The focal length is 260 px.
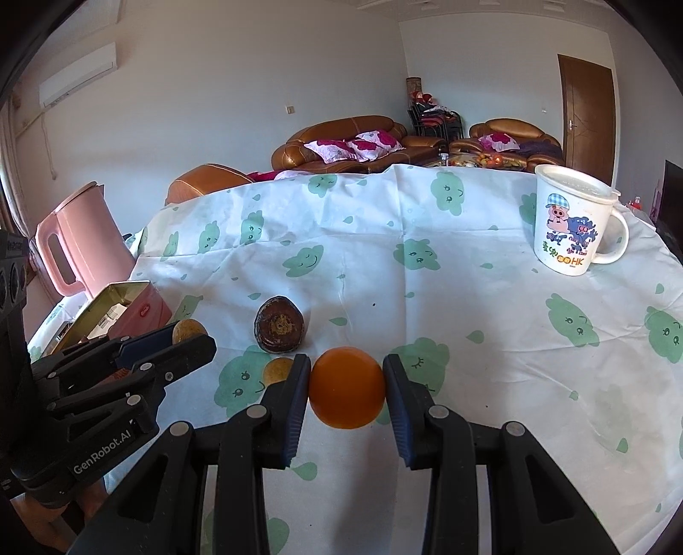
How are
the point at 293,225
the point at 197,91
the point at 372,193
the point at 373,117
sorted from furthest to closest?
the point at 373,117, the point at 197,91, the point at 293,225, the point at 372,193

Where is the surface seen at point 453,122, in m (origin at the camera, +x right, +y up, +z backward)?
(1.628, 2.577, -3.068)

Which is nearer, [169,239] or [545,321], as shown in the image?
[545,321]

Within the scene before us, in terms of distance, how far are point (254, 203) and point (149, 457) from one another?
394 mm

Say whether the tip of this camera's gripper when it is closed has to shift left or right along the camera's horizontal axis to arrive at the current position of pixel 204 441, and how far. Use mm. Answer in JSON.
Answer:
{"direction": "left", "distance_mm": 43}

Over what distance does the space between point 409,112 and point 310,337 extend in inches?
173.27

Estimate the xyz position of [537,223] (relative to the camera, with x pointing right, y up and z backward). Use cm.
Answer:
(20.8, 7.6, -21.9)

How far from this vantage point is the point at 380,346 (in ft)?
0.594

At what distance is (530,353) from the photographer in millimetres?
149

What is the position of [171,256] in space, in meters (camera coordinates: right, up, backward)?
(-0.316, 0.068, -0.400)

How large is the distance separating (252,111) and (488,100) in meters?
3.283

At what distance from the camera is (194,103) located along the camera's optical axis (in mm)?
1643

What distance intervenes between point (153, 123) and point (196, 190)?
4.486 ft

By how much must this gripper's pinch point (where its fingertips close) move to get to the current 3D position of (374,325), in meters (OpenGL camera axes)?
(0.022, 0.013, -0.068)

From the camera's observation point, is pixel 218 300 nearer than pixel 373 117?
Yes

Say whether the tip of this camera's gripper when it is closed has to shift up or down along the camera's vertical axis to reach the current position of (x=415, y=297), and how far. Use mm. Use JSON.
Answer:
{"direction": "up", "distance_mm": 34}

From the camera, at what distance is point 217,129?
75.98 inches

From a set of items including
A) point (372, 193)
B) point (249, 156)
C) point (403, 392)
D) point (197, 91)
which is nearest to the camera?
point (403, 392)

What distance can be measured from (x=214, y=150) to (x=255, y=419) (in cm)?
269.0

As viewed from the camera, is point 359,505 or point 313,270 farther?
point 313,270

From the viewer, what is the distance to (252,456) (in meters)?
0.055

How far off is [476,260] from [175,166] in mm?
2549

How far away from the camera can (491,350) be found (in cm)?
15.9

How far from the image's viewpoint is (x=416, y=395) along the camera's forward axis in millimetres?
85

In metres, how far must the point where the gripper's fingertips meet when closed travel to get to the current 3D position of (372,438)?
0.047

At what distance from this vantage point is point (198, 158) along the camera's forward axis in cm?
193.2

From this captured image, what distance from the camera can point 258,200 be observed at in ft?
1.245
